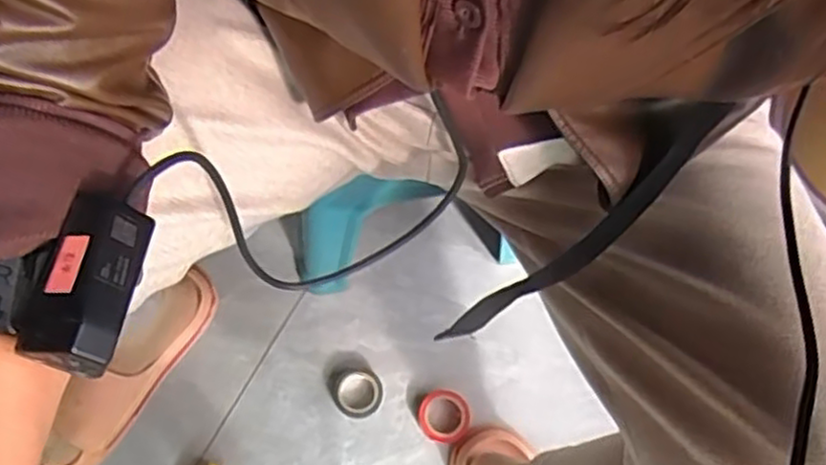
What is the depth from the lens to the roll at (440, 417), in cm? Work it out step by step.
Edge pixels: (444, 388), (444, 445)
Real size across the view ≈ 6.2 cm
Size in the image = 445 - 388 = 57 px
Focal length ≈ 710 px
Depth = focal length · real size / size in the image = 710 · 6.2 / 57 = 77.2 cm
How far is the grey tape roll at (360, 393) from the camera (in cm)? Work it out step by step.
Edge pixels: (330, 393), (384, 393)
Real size across the view ≈ 5.9 cm
Size in the image = 384 - 330 = 54 px
Depth = focal length · real size / size in the image = 710 · 5.9 / 54 = 77.6 cm
